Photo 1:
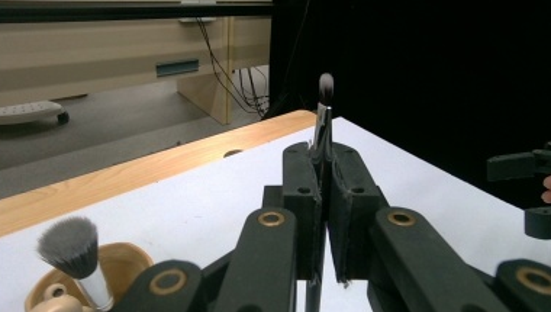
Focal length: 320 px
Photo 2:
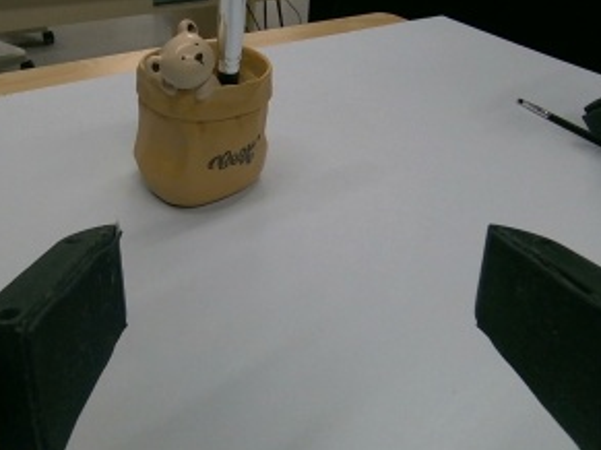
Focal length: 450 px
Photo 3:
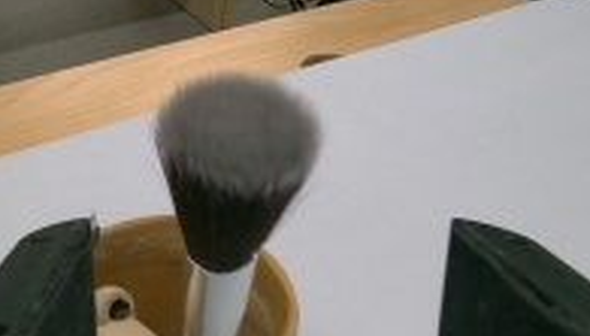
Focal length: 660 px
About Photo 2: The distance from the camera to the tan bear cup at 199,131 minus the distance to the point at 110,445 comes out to 7.7cm.
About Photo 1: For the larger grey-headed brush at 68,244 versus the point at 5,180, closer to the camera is the larger grey-headed brush at 68,244.
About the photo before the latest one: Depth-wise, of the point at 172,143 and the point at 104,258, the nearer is the point at 104,258.
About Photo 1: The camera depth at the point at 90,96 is 199.7cm.
